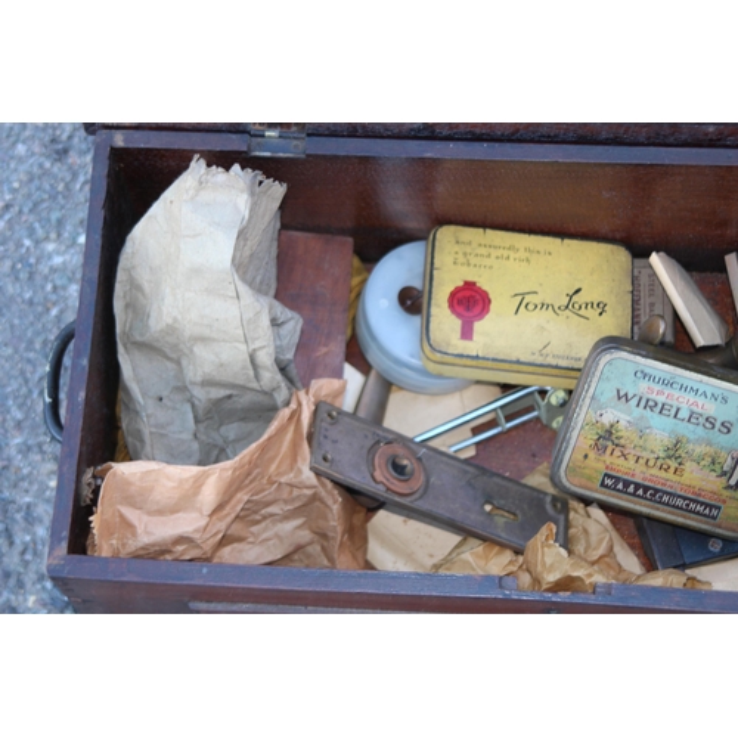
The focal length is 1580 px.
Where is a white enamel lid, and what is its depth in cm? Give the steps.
Position in the image: (397, 325)
Opposite edges: (385, 256), (412, 391)
Size in the image = √((412 − 385)² + (391 − 256)²) = 138 px
Actual size ≈ 8.2 cm
Depth = focal length × actual size ÷ size in the image = 1580 × 8.2 ÷ 138 = 93.9 cm
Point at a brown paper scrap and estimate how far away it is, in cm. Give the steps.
Position in the image: (236, 504)
Opposite edges: (92, 521), (349, 495)
Size in the image = √((349 − 92)² + (521 − 495)²) = 258 px
Actual size ≈ 14.0 cm
Depth = focal length × actual size ÷ size in the image = 1580 × 14.0 ÷ 258 = 85.7 cm
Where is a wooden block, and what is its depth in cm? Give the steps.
Position in the image: (316, 298)
Opposite edges: (310, 233), (323, 377)
Size in the image = √((323 − 310)² + (377 − 233)²) = 145 px
Actual size ≈ 8.6 cm
Depth = focal length × actual size ÷ size in the image = 1580 × 8.6 ÷ 145 = 93.7 cm
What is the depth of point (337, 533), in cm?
87.5
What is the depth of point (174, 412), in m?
0.882
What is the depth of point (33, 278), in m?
1.017
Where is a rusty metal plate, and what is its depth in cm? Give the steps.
Position in the image: (431, 483)
Opposite edges: (313, 436), (567, 533)
Size in the image = √((567 − 313)² + (533 − 436)²) = 272 px
Actual size ≈ 15.0 cm
Depth = focal length × actual size ÷ size in the image = 1580 × 15.0 ÷ 272 = 87.1 cm
